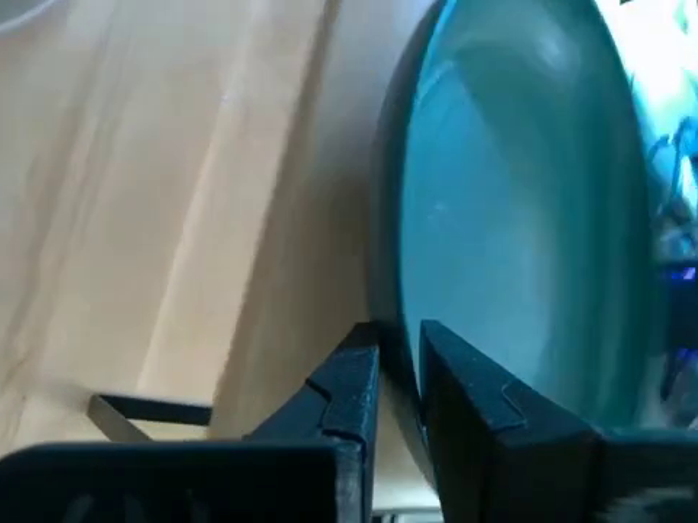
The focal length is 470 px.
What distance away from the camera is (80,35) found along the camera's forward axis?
238 millimetres

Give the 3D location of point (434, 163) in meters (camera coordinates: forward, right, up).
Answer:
(0.143, 0.026, 0.030)

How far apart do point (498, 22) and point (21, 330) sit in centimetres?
23.8

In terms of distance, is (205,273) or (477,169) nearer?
(477,169)

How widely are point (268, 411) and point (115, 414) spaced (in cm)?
15.0

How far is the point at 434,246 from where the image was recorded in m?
0.144

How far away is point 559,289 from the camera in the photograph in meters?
0.182

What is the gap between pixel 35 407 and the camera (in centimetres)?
22.2

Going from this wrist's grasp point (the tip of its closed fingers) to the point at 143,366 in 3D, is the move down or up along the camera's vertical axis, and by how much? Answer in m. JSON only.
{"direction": "down", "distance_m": 0.038}

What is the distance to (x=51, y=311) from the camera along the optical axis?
0.227 metres

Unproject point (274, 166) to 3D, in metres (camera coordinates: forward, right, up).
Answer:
(0.307, -0.048, 0.062)

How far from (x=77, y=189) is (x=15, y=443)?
0.403 ft

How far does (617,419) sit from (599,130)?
114mm

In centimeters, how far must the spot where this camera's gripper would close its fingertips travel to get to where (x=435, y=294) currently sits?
3.9

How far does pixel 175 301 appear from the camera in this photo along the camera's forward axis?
26.5 cm

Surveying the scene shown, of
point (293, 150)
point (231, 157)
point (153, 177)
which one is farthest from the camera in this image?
point (231, 157)

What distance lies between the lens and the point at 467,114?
5.95 inches

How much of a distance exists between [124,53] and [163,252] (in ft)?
0.354

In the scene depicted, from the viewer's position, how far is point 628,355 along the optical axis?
0.187 metres

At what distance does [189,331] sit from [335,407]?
223 mm

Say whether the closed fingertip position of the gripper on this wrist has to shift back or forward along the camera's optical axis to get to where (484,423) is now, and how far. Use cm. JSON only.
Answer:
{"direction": "back", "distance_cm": 4.5}

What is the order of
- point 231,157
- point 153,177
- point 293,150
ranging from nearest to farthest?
point 293,150
point 153,177
point 231,157

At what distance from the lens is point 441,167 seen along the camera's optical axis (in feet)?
0.476

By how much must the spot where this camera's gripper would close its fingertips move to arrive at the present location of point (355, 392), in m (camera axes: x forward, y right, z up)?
(-0.039, -0.011, -0.001)

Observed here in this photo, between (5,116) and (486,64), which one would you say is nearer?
(486,64)

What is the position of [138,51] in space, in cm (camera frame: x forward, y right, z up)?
(25.6, -11.4, 11.4)

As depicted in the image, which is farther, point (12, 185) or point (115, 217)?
point (115, 217)
